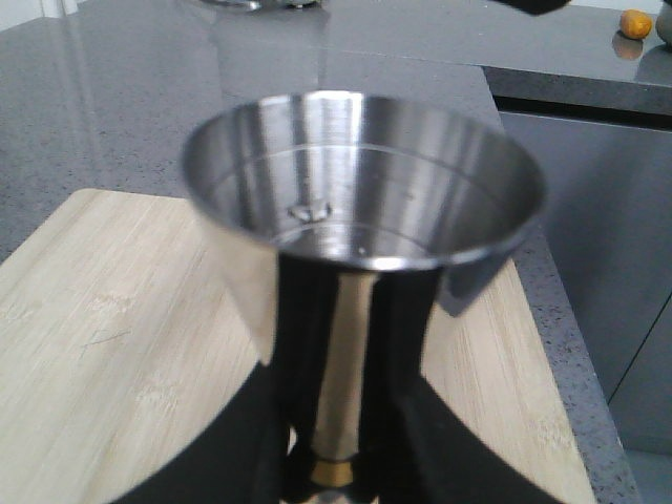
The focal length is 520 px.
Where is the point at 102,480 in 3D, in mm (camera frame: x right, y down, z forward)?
(-82, 88, 184)

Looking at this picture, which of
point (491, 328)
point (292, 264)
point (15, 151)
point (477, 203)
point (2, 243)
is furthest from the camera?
point (15, 151)

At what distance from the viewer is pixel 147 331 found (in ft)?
0.800

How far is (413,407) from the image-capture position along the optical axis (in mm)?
81

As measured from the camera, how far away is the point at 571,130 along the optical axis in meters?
0.752

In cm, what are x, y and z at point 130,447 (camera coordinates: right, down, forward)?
(-7.7, 8.1, 19.5)

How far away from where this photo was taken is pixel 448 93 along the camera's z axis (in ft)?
2.009

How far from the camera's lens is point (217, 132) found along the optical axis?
10.1 cm

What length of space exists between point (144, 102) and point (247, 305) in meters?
0.491

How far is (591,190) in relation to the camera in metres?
0.799

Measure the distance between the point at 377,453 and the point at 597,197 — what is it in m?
0.837

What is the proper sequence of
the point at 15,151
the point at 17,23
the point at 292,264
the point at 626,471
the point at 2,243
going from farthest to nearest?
the point at 17,23
the point at 15,151
the point at 2,243
the point at 626,471
the point at 292,264

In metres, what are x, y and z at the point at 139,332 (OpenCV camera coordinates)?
(-0.092, 0.047, 0.243)

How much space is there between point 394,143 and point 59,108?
468mm

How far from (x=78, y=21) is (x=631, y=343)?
1057mm

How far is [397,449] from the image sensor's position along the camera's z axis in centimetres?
7.5

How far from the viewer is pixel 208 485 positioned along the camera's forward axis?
0.203ft

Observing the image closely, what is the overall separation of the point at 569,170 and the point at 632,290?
267mm

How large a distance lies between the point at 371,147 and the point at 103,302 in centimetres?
19.3

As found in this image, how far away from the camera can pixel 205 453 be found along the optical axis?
0.068 m

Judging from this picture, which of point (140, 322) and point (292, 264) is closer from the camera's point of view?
point (292, 264)

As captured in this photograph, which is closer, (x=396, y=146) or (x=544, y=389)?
(x=396, y=146)

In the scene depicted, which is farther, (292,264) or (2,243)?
(2,243)
